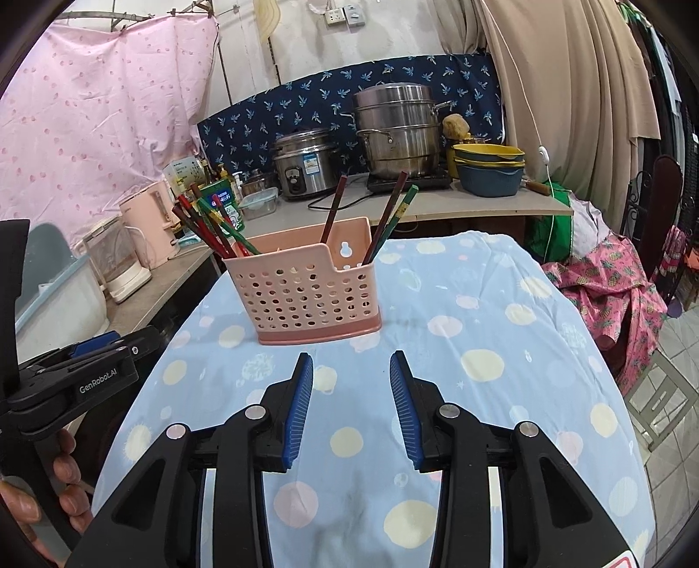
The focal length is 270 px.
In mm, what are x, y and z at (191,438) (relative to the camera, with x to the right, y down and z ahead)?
(-48, 44, 62)

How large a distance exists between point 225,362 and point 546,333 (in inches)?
18.09

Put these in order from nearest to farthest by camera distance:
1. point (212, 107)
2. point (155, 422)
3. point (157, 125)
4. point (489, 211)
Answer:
point (155, 422)
point (489, 211)
point (157, 125)
point (212, 107)

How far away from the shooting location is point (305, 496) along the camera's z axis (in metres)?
0.201

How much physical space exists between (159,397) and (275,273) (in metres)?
0.275

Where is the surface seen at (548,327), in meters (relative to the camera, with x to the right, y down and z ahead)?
(0.278, 0.048, 0.305)

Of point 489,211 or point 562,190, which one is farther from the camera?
point 562,190

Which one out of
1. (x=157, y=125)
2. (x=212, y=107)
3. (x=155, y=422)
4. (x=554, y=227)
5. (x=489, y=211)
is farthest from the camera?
(x=212, y=107)

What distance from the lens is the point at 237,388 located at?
321 millimetres

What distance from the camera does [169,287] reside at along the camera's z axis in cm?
52.8

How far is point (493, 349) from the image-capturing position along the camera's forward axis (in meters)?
0.303

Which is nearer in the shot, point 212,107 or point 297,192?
point 297,192

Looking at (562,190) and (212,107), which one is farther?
(212,107)

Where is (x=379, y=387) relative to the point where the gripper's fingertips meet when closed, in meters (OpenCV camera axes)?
(0.031, 0.070, 0.166)

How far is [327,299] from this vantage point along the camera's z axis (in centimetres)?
33.9

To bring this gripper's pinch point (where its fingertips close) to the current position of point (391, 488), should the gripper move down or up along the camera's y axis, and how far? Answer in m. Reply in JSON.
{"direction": "down", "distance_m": 0.140}

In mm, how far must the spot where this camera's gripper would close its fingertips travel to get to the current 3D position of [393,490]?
161

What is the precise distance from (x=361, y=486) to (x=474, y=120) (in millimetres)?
1205

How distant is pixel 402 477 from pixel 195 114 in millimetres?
1564

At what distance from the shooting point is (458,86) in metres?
0.825

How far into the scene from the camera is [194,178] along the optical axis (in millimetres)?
1064

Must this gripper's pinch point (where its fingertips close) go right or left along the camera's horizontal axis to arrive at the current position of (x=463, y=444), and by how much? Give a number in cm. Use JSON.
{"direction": "right", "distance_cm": 3.0}

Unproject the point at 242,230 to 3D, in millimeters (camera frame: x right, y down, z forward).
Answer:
(-360, -210, 830)

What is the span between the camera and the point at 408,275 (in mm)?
472

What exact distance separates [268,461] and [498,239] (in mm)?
613

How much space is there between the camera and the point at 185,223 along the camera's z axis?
0.260 meters

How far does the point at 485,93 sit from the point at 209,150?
4.368ft
